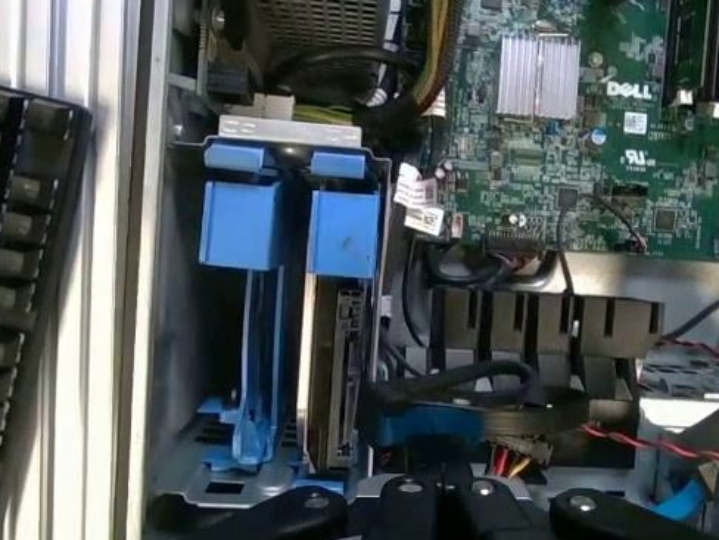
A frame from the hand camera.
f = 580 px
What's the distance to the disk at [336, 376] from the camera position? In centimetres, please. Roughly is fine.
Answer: About 19 cm from the camera.
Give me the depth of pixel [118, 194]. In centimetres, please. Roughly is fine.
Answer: Depth: 34 cm.
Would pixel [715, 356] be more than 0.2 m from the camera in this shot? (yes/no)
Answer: Yes.
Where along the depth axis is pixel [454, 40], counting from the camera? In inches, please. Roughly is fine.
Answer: Maybe 10 in.
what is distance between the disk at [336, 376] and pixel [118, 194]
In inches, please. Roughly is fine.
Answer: About 9 in apart.
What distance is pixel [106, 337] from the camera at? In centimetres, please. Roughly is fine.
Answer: Its depth is about 35 cm.
